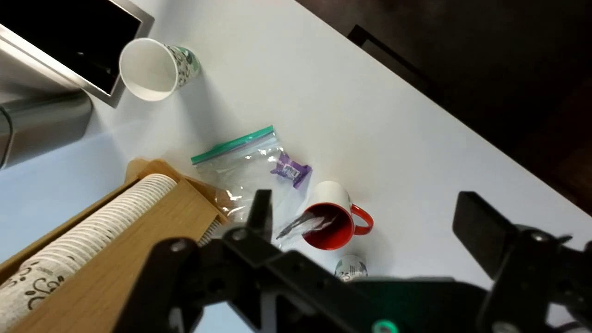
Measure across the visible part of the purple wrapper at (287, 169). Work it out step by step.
True span: about 6.2 cm
Endpoints: (276, 162), (305, 179)
Span in pixels = sqrt((305 - 276)^2 + (179 - 162)^2) = 34 px
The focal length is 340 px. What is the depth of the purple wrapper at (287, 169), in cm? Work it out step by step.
Depth = focal length * true span / span in pixels = 340 * 6.2 / 34 = 62.0 cm
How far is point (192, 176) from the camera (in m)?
0.665
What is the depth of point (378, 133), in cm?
59.3
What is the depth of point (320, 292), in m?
0.082
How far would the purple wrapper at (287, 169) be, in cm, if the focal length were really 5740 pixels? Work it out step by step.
Depth = focal length * true span / span in pixels = 5740 * 6.2 / 34 = 1046.7 cm
